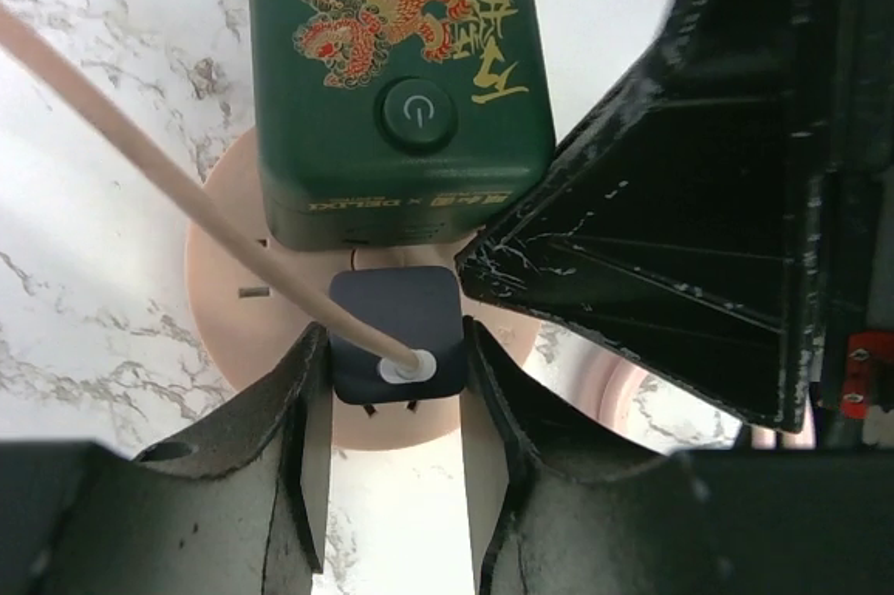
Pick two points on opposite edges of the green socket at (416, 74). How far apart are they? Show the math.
Actual span ≈ 5.6 cm
Edges: (255, 85), (543, 67)
Span in the image = sqrt((543 - 255)^2 + (85 - 67)^2) = 289 px
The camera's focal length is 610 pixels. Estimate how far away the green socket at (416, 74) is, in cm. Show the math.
Distance from the camera = focal length * actual span / span in the image = 610 * 5.6 / 289 = 11.8 cm
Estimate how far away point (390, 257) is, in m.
0.154
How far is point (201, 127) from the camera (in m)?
0.187
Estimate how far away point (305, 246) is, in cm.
14.3
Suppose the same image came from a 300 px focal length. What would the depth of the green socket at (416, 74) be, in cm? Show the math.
Distance from the camera = focal length * actual span / span in the image = 300 * 5.6 / 289 = 5.8 cm
